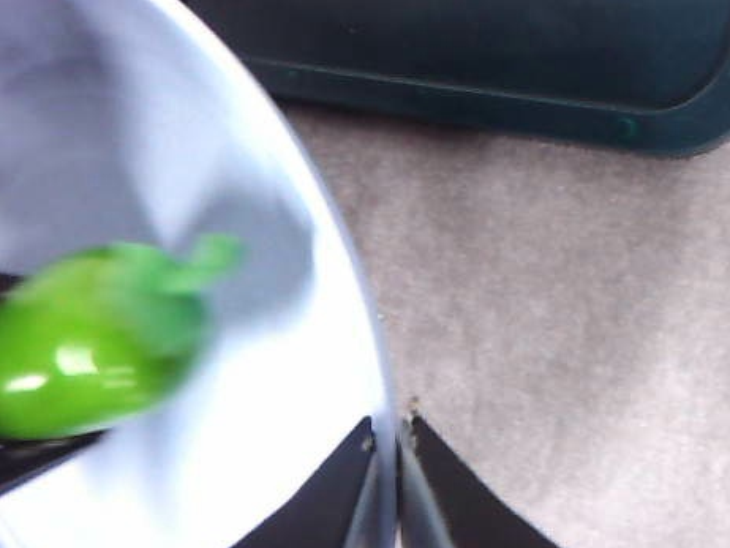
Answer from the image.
Estimate depth: point 296,299. (Unit: m) Answer: 0.146 m
I want to know how far point 389,41 is from the camera. (Unit: m) Answer: 0.224 m
What is the true 3D distance from point 577,270 to point 296,299 in m? Answer: 0.092 m
Give me the direct distance from point 460,509 to point 168,373. (Unit: m) Answer: 0.075 m
